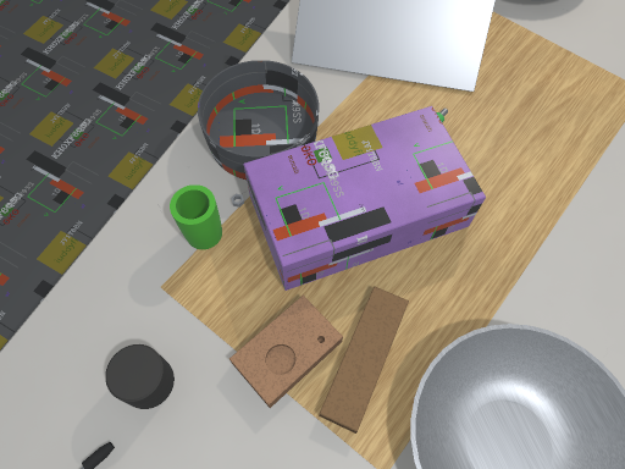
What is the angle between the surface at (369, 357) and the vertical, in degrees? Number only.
90
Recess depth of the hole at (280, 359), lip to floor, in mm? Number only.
5
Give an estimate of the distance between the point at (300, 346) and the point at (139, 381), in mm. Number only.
112
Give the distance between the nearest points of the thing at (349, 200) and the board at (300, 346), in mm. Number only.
13
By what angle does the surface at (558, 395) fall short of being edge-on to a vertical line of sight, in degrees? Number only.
53
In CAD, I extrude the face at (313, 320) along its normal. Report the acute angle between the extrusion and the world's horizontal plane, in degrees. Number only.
90
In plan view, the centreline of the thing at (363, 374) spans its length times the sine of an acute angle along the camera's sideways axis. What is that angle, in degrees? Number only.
24
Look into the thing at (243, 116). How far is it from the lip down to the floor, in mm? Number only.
38
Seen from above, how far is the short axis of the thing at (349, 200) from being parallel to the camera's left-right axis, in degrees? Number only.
69
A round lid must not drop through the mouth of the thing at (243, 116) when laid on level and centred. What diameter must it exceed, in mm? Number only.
99
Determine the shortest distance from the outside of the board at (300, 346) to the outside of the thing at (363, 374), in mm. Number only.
6
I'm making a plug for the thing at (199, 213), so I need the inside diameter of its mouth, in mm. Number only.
25
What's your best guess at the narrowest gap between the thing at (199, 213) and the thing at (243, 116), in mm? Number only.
40
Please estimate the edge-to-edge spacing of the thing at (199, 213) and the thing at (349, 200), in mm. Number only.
29
